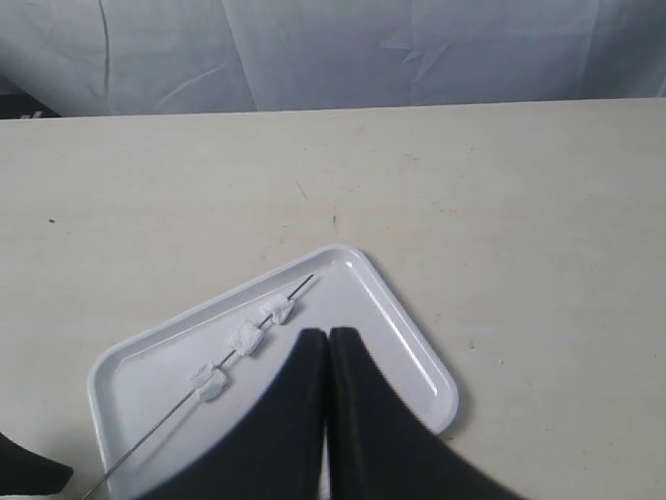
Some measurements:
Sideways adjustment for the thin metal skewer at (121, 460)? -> 16 centimeters to the left.
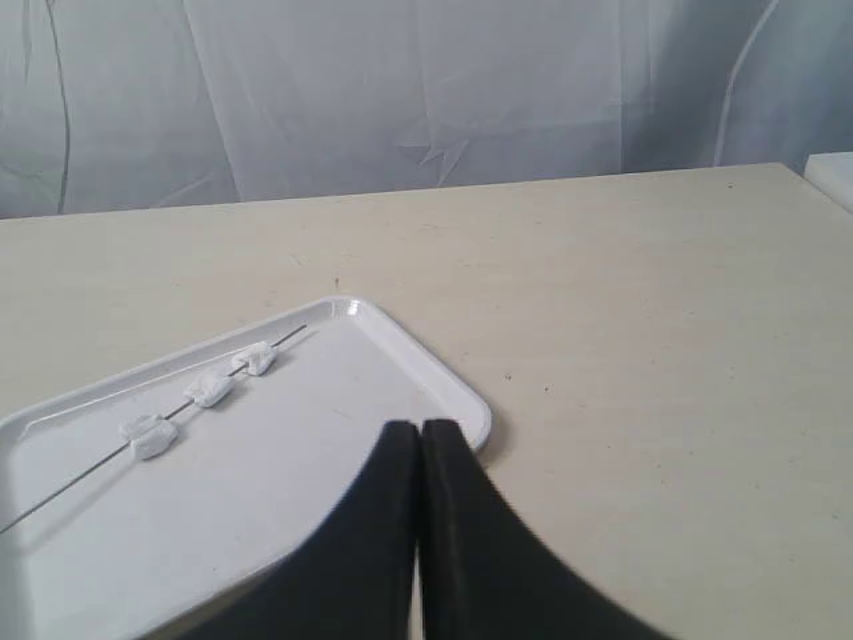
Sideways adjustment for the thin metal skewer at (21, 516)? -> 21 centimeters to the left.
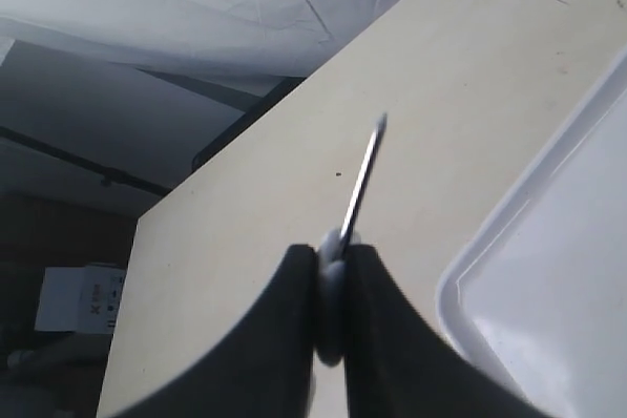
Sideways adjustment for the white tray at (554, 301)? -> 14 centimeters to the right.
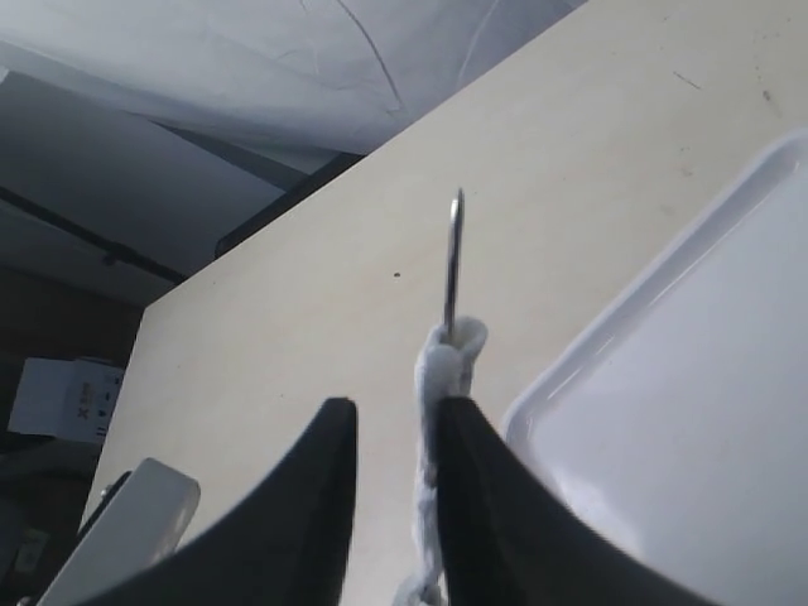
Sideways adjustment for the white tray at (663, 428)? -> 14 centimeters to the right.
